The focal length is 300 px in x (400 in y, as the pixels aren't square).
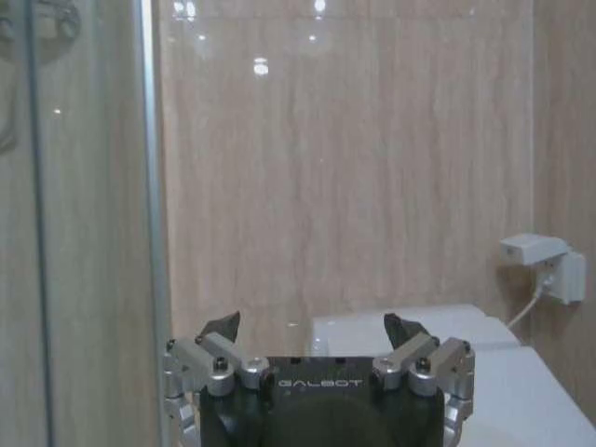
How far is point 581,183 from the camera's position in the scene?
755 mm

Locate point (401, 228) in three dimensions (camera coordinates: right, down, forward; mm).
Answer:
(288, -1, 866)

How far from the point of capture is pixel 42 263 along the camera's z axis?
2.592 feet

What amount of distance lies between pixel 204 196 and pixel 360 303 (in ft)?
1.633

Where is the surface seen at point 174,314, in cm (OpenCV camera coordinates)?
(-35.6, 17.9, 84.2)

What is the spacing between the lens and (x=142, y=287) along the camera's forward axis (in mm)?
796

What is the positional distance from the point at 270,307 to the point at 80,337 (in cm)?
50.2

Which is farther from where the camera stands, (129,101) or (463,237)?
(463,237)

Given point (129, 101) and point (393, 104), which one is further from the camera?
point (393, 104)

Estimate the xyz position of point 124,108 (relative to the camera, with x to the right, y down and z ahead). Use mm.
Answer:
(-465, -237, 785)

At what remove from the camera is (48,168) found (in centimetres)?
78.2

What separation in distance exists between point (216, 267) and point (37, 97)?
56.3 centimetres

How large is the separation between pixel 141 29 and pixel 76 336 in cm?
62.2

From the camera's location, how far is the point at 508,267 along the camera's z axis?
2.910 feet

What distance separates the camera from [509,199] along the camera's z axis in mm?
891

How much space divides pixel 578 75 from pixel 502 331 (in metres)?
0.558

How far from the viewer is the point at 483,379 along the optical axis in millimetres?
519

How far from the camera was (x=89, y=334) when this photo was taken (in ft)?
2.584

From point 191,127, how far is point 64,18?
1.228 ft

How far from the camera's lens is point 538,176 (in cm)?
87.3
